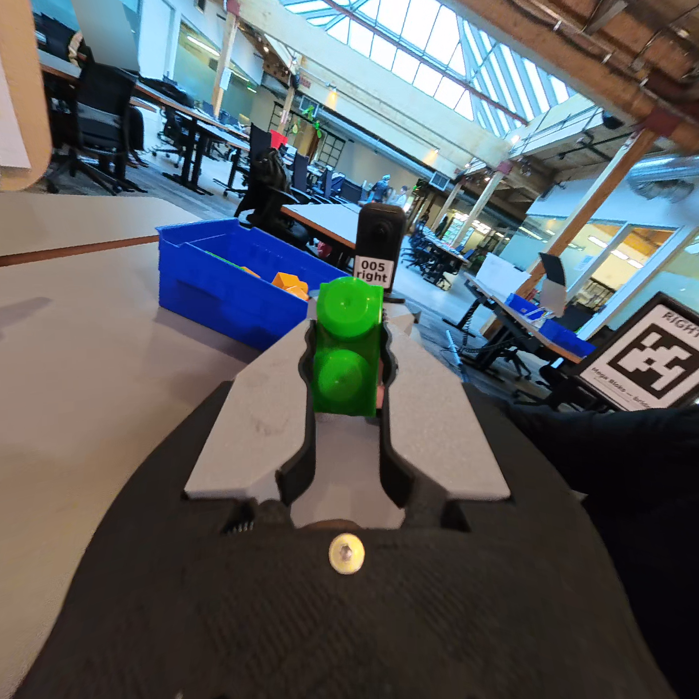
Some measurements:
Which is nearer to us in this shot, the point at [691, 214] or the green block at [346, 355]?
=> The green block at [346, 355]
Is the point at [172, 322] farther from the camera than the point at [611, 358]?
=> No
Checking: how far is the point at [581, 22] from my camera right now?
=> 2.975 metres
Who's farther from the camera here, the point at [651, 561] or the point at [238, 160]?
=> The point at [238, 160]
Compute the depth of the point at [375, 423] in camera coordinates.
=> 0.391 metres
How far would I have to move to get from the point at [238, 160] to the green block at [346, 355] in a straight line?
=> 5.324 metres
